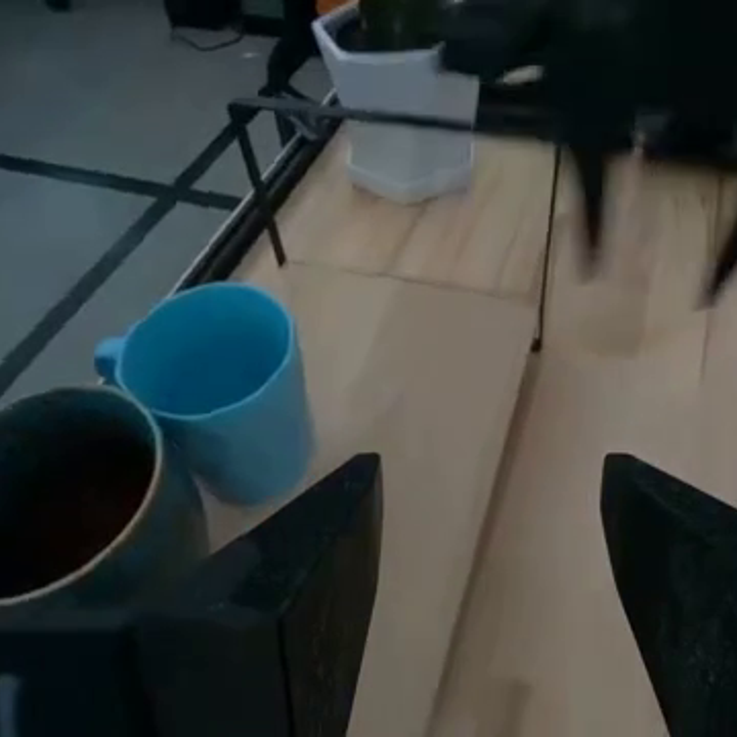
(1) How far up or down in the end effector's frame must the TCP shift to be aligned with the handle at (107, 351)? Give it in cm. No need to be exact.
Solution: down: 5
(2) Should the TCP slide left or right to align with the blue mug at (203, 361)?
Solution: left
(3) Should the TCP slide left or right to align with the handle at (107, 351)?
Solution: left
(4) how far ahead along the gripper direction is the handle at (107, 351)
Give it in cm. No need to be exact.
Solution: 22
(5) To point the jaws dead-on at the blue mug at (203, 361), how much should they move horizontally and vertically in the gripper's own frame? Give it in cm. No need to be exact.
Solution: left: 14, down: 6
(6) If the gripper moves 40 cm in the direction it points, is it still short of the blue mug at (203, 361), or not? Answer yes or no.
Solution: No
